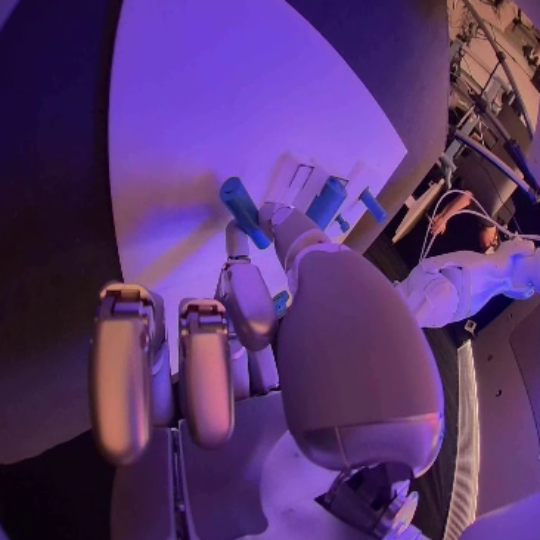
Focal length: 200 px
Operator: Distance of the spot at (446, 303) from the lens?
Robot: 27.1 centimetres
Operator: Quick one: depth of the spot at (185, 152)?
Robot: 8.9 centimetres
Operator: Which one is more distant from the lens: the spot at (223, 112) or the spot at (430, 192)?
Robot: the spot at (430, 192)
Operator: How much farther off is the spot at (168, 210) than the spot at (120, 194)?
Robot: 2.7 centimetres
